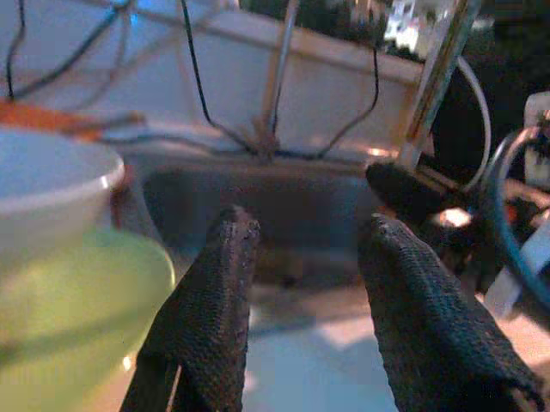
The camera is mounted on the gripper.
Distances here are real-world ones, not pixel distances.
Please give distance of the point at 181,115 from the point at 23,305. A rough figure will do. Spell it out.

forty-six centimetres

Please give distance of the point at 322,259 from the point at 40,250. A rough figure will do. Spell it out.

fifty-four centimetres

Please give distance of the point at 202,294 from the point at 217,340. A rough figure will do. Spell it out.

one centimetre

